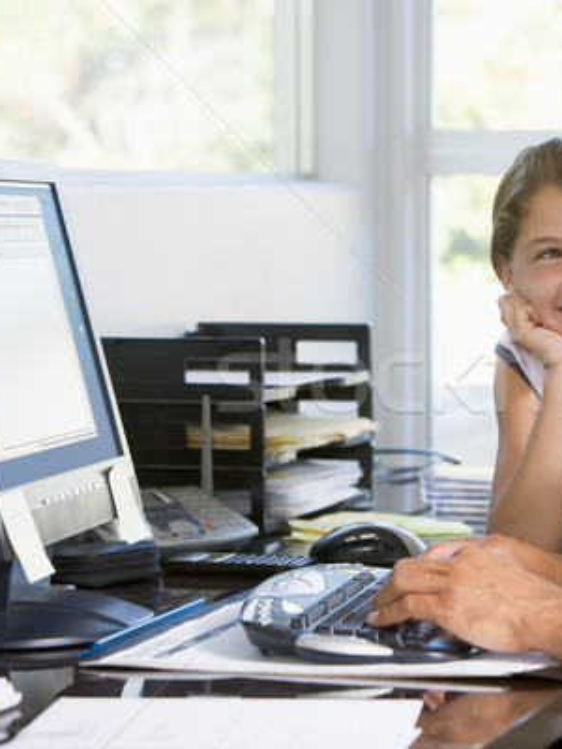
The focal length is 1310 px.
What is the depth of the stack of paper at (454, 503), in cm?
261.5
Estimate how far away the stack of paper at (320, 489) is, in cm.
217.0
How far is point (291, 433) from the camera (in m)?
2.150
